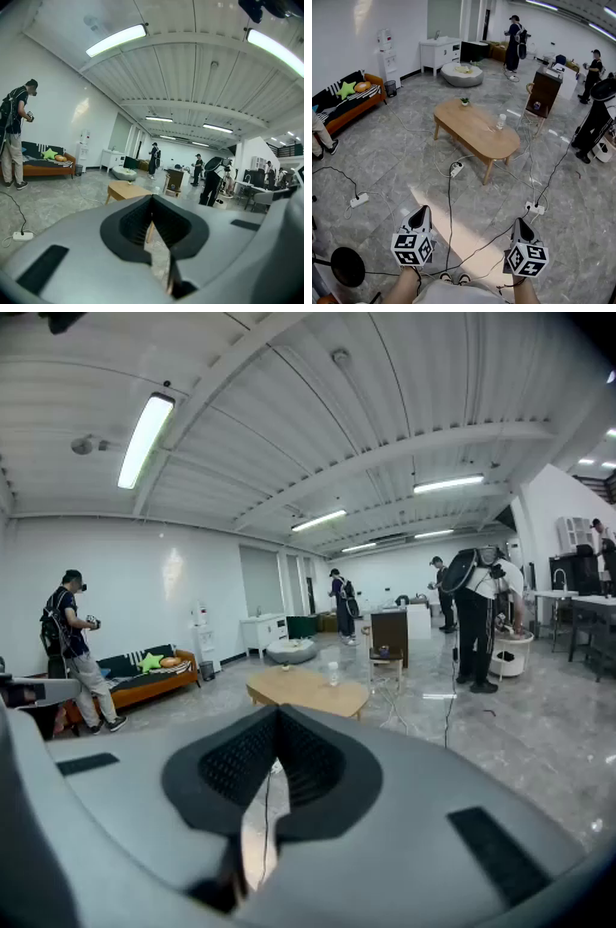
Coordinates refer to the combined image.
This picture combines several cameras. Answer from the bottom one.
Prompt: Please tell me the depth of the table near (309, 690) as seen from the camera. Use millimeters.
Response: approximately 1168 mm

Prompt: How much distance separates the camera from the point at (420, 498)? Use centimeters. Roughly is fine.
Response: approximately 303 cm

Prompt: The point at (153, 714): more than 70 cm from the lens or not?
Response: yes

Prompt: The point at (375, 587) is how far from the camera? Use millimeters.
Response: approximately 5320 mm

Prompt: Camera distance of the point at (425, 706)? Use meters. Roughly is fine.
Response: approximately 1.42 m

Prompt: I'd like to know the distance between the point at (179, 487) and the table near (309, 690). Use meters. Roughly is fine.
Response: approximately 2.89 m

